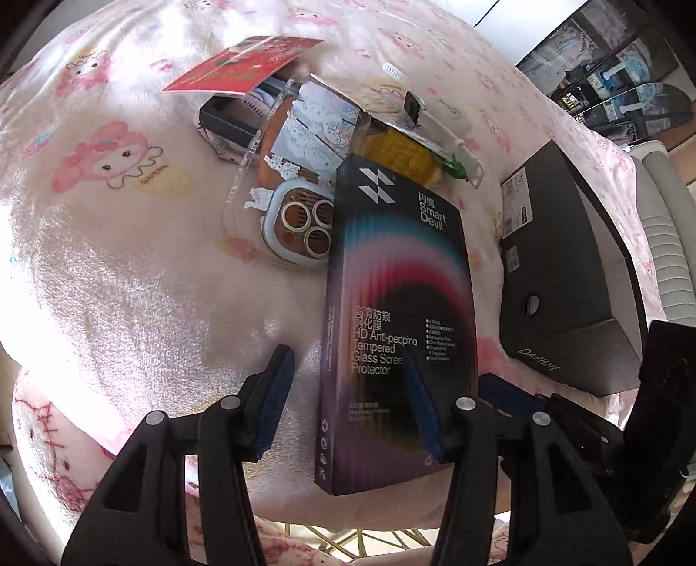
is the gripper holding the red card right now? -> no, it isn't
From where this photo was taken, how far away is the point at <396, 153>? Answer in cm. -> Roughly 18.3 cm from the viewpoint.
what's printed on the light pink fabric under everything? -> pink cartoon characters
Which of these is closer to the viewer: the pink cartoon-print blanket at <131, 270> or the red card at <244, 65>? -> The pink cartoon-print blanket sits closer.
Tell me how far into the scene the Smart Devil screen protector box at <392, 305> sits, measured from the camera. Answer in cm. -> Roughly 13.2 cm from the viewpoint.
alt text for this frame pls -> A black gripper reaches toward a dark screen protector box lying on pink cartoon-print fabric beside a phone case and other small items.
